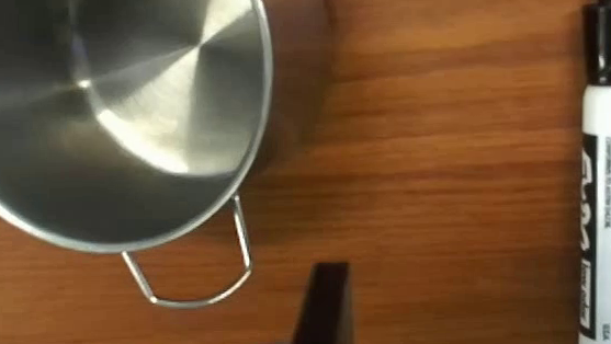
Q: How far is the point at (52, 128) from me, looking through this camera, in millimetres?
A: About 260 millimetres
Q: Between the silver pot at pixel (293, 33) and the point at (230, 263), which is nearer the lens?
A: The silver pot at pixel (293, 33)
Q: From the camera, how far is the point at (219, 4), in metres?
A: About 0.275 metres
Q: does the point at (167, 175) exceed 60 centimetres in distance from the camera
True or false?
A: False
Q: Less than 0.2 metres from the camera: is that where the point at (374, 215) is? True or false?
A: False
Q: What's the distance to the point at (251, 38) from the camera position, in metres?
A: About 0.275 metres
